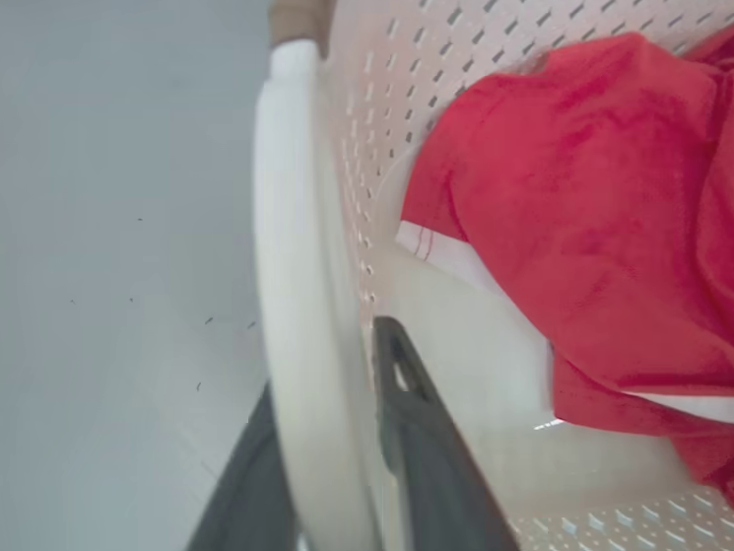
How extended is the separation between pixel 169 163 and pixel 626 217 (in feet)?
0.716

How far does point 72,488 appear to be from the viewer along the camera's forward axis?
236mm

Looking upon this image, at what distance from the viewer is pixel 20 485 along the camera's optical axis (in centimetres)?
23.5

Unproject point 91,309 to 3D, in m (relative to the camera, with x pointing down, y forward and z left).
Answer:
(0.018, 0.240, 0.140)

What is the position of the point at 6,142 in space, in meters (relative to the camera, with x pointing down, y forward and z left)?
(-0.070, 0.242, 0.190)

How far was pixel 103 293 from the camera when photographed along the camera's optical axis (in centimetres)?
24.0

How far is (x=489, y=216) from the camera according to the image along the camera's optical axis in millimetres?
192

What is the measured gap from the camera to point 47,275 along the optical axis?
9.44 inches

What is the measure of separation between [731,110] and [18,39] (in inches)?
13.30

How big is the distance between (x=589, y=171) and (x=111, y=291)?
23.1 cm

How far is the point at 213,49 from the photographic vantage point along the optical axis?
246 millimetres

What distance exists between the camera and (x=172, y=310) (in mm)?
241

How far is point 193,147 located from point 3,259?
0.114 metres

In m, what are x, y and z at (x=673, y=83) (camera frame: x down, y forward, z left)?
(-0.081, 0.199, -0.128)

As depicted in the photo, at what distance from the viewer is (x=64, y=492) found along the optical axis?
0.773 feet

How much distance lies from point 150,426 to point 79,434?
0.036 metres

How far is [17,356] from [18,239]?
0.197ft

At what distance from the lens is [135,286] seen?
241mm
